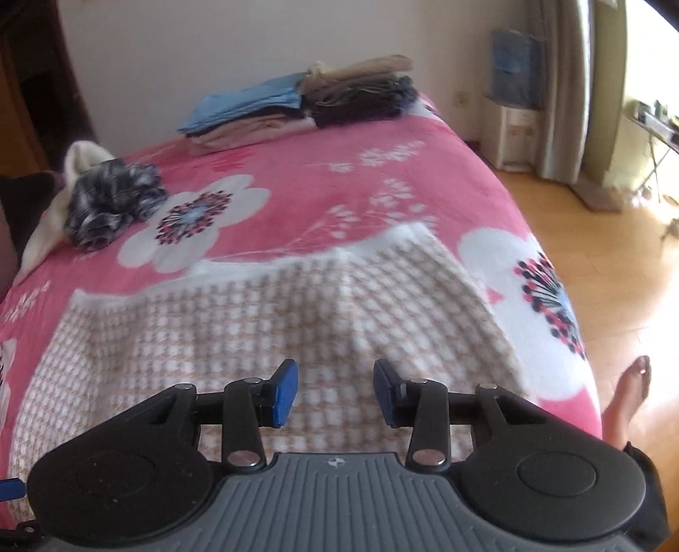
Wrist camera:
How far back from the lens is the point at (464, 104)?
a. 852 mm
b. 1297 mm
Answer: b. 1297 mm
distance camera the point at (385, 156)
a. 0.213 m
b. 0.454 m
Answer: b. 0.454 m
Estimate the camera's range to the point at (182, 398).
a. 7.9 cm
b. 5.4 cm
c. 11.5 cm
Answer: a. 7.9 cm
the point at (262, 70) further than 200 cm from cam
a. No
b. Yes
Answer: a. No
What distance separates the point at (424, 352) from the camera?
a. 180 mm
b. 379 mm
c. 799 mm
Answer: a. 180 mm
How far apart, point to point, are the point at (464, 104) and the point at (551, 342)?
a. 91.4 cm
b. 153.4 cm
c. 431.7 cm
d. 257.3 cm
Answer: b. 153.4 cm
